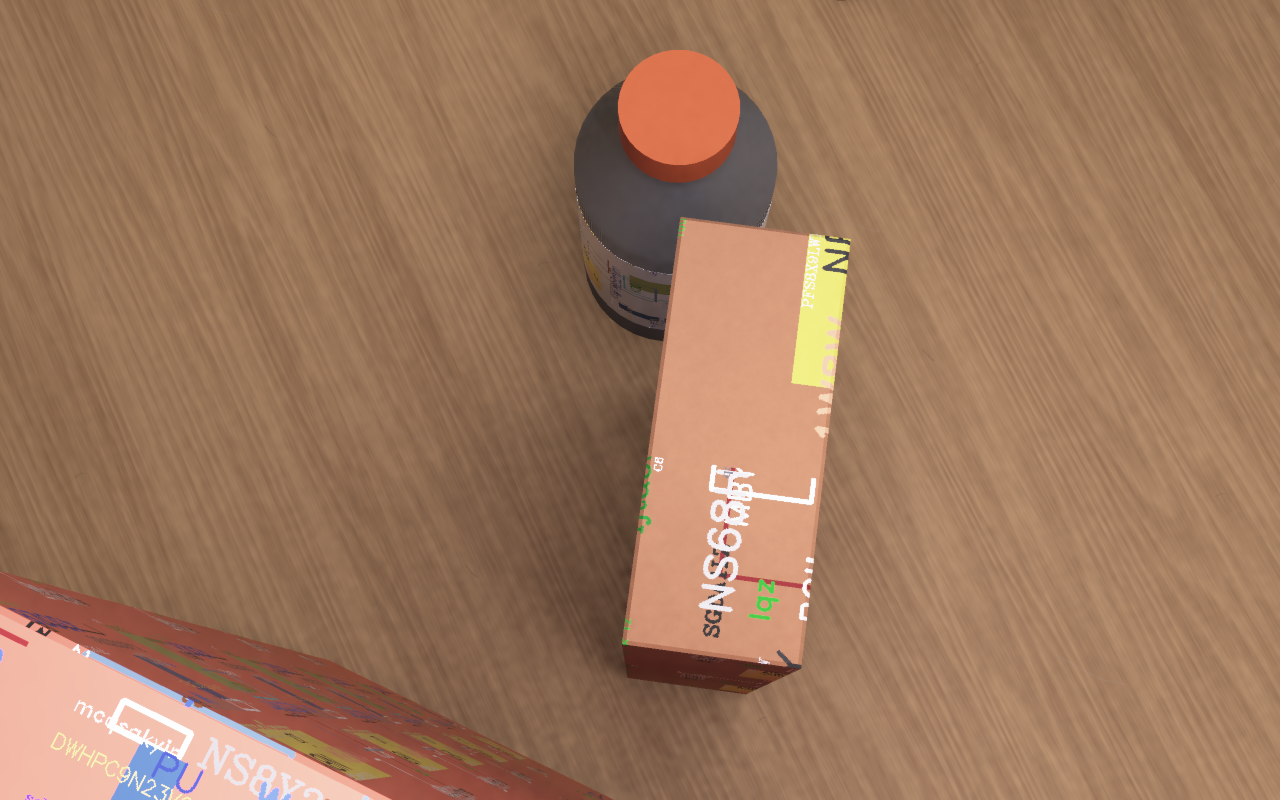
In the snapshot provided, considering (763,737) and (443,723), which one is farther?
(763,737)

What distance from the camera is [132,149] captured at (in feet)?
1.78

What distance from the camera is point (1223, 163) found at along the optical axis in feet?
1.78

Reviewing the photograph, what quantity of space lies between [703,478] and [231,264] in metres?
0.25

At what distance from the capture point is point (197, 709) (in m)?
0.19

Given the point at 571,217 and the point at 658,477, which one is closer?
the point at 658,477

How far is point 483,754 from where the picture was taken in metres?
0.39

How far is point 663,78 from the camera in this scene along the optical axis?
0.41 meters

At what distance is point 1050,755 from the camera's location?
50.3 cm

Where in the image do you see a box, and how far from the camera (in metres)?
(735,457), 0.342 metres

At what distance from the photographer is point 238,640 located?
37.2 centimetres

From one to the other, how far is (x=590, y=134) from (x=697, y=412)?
0.12 metres

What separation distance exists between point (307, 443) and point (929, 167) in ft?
0.72

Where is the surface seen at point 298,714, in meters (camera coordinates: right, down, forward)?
(-0.051, 0.047, 0.249)

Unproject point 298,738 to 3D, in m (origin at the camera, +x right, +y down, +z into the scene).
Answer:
(-0.043, 0.043, 0.211)

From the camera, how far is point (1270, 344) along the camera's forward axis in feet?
1.74

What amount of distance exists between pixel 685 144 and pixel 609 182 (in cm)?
3.3

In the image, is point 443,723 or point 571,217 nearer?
point 443,723
